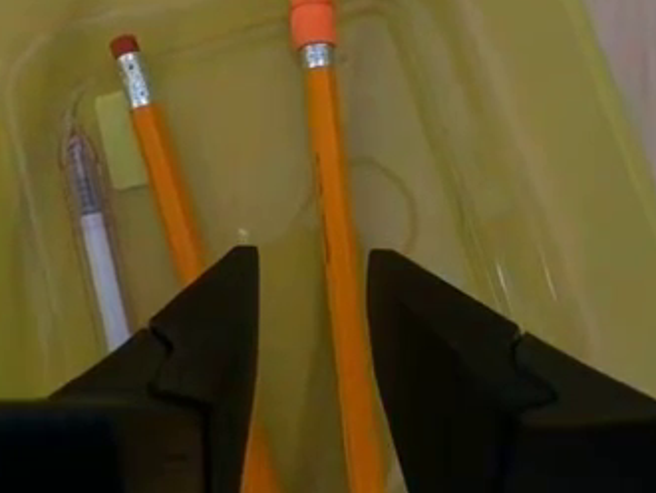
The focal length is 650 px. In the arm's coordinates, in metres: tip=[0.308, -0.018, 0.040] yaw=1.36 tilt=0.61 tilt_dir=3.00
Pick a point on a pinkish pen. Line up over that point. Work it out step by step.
Pinkish pen: pixel (98, 239)
Where the gripper would land: (317, 303)
Offset right in the picture ≈ -0.052 m
Offset up in the picture ≈ 0.014 m
Picture right, in the arm's axes = (cos(yaw), sin(yaw)) = (cos(1.36), sin(1.36)) = (0.209, 0.978)
Picture up, in the arm's axes = (-sin(yaw), cos(yaw)) = (-0.978, 0.209)
Move = offset right * picture right + offset up * picture up = -0.052 * (0.209, 0.978) + 0.014 * (-0.978, 0.209) = (-0.025, -0.048) m
Target = tip + move = (0.308, -0.018) + (-0.025, -0.048) = (0.283, -0.066) m
Length of the move = sqrt((-0.025)^2 + (-0.048)^2) = 0.054 m
Lined up before moving (within 0.02 m)? 0.054 >= 0.02, so no
